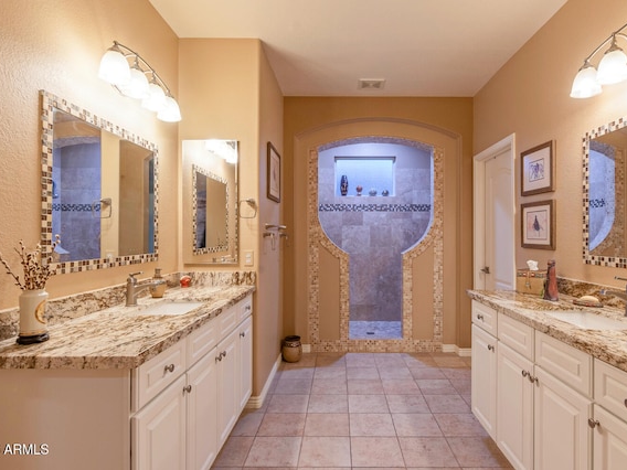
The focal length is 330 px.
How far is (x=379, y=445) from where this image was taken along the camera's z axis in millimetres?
2031

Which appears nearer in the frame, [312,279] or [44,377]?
[44,377]

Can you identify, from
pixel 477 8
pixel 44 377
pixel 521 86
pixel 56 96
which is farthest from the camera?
pixel 521 86

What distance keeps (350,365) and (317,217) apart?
5.17 feet

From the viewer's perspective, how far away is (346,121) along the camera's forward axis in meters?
3.60

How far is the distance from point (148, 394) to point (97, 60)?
1650 millimetres

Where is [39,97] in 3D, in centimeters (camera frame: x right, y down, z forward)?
(-114, -57, 139)

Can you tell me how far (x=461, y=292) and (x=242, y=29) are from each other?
3.22 m

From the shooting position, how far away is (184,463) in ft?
4.57

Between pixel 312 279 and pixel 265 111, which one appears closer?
pixel 265 111

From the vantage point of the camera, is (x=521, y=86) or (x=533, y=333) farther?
(x=521, y=86)

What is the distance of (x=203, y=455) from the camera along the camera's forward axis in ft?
5.19

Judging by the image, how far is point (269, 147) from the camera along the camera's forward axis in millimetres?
2853

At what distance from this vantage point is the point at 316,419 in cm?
232

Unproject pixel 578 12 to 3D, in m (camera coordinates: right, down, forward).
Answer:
(1.61, -1.35, 1.95)

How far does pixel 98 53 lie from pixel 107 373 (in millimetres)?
1599

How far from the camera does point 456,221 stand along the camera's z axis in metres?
3.57

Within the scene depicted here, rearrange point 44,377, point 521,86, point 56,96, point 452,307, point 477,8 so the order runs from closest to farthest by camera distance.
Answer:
point 44,377 → point 56,96 → point 477,8 → point 521,86 → point 452,307

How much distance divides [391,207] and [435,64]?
2.39 m

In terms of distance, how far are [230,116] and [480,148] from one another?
248cm

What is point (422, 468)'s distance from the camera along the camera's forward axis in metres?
1.82

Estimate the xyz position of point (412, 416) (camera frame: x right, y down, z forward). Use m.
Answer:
(0.71, 1.31, 2.34)

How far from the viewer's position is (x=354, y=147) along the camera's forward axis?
5148 mm
